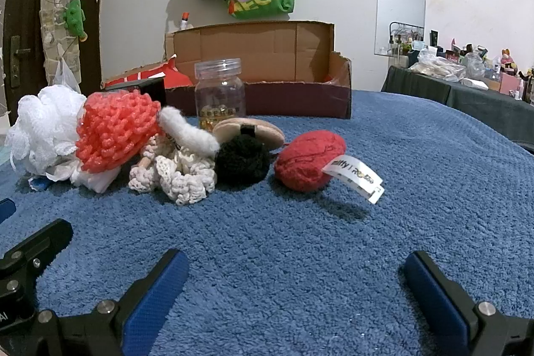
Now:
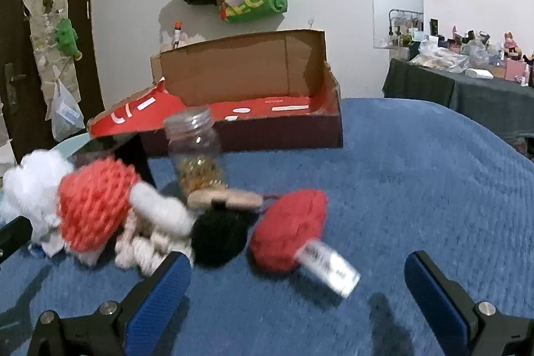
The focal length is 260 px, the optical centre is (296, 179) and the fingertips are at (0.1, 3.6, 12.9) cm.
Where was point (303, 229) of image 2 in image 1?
[330, 149]
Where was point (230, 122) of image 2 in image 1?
[248, 84]
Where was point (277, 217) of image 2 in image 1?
[303, 142]
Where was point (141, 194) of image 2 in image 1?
[171, 112]
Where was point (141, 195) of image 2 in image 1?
[172, 113]
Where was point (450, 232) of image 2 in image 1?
[454, 179]
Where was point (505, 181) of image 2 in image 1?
[499, 156]
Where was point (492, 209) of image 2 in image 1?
[490, 170]
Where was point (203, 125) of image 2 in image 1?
[232, 70]
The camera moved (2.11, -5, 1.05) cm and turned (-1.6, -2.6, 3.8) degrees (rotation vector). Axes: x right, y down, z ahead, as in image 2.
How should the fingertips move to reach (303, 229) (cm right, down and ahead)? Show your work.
Match in image 1: (330, 149)
Lens distortion: small
Without the rotation = (330, 149) rotated by (1.6, 2.6, -3.8) degrees = (340, 139)
Shift in y = 139 − 229 = -90 px
Pixels from centre = 139 − 179 = -40 px
Depth = (focal length × move down − pixels from centre × move ahead) ÷ shift = (260 × (-5) − (-40) × 1.05) ÷ (-90) = (-1300 − (-42)) ÷ (-90) = -1258 ÷ (-90) = 14.0 cm
Right of the camera = (x − centre x) × depth ÷ focal length = (303 − 296) × 14.0 ÷ 260 = 0.4 cm
Down from the camera = (y − centre y) × depth ÷ focal length = (229 − 179) × 14.0 ÷ 260 = 2.7 cm
From the fingertips = (right, down, depth) − fingertips = (0.4, 2.7, 14.0) − (0.1, 3.6, 12.9) = (0.3, -0.9, 1.1) cm
Is that point where the fingertips would close? maybe
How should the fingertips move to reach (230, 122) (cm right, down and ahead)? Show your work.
Match in image 1: (248, 84)
Lens distortion: too large to triangulate
Depth ≈ 26.7 cm
Right of the camera ≈ -7.1 cm
Down from the camera ≈ -6.1 cm
From the fingertips = (right, down, depth) − fingertips = (-7.1, -6.1, 26.7) − (0.1, 3.6, 12.9) = (-7.2, -9.7, 13.8) cm
Is that point where the fingertips would close? no
